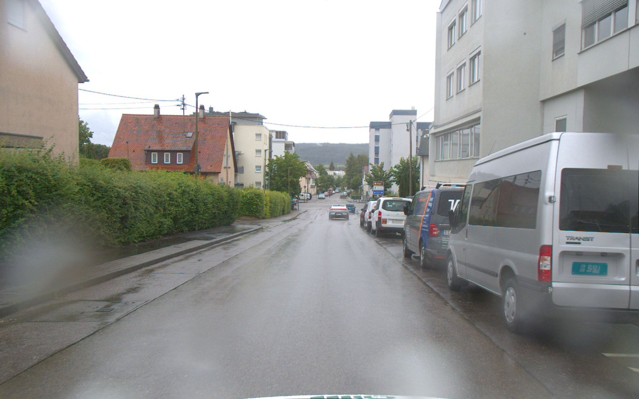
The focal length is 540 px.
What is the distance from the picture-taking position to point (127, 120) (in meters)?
52.6

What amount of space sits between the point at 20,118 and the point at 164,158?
31.7m

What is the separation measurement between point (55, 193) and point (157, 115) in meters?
43.0

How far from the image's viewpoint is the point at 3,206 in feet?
34.4

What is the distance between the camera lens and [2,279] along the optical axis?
410 inches

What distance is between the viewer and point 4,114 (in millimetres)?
16942

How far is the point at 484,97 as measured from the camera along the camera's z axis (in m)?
27.8

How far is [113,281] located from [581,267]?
8326 millimetres

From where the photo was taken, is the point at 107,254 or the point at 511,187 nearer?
the point at 511,187

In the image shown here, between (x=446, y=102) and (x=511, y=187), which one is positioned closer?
(x=511, y=187)

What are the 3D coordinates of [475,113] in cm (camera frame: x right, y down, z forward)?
(827, -435, 2950)

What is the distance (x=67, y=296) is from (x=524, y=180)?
7200 mm

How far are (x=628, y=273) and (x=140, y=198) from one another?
14.1 meters

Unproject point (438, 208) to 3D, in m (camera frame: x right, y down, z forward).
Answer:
(2.67, 0.27, 12.54)

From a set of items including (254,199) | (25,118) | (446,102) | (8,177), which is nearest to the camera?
(8,177)

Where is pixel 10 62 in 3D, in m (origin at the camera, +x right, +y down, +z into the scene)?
(-10.08, -4.09, 17.25)

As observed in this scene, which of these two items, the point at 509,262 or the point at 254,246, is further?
the point at 254,246

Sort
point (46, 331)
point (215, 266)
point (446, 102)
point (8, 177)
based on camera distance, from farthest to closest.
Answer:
point (446, 102) > point (215, 266) > point (8, 177) > point (46, 331)

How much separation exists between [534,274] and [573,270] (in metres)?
0.61

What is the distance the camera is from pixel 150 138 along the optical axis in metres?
51.4

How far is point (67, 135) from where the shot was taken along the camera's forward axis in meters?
21.1

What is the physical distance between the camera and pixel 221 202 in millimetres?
28189

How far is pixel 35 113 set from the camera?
738 inches
